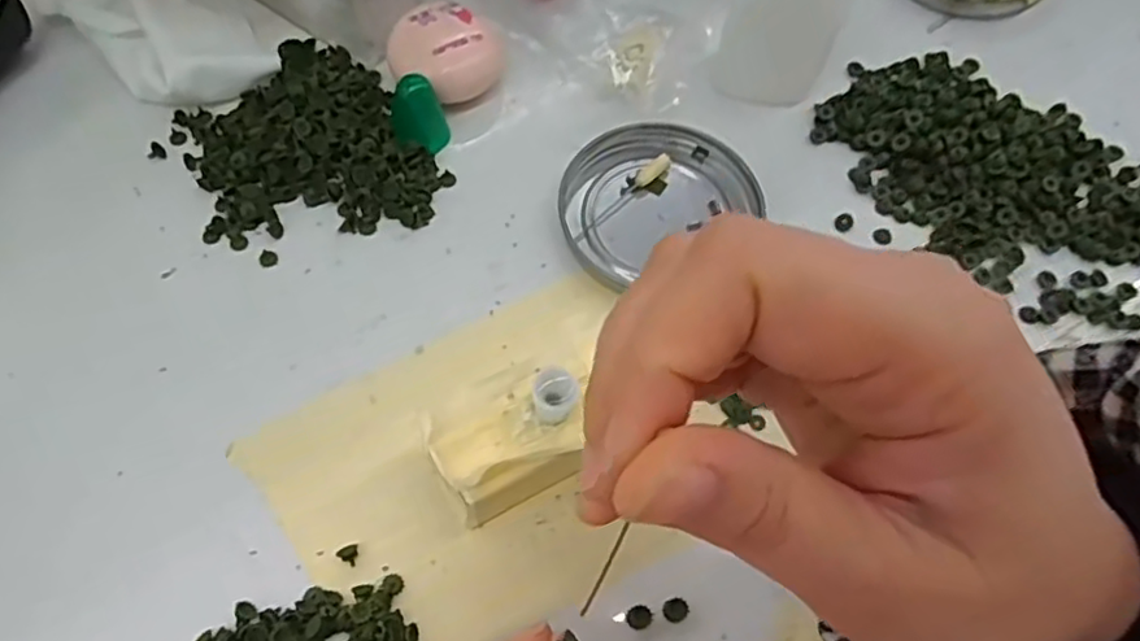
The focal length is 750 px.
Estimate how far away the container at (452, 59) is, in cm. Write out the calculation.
Endpoints: (385, 53), (503, 53)
Physical size ~ 5.0 cm
Size in the image = 503 - 385 = 118 px
Depth = focal length * physical size / size in the image = 750 * 5.0 / 118 = 31.8 cm
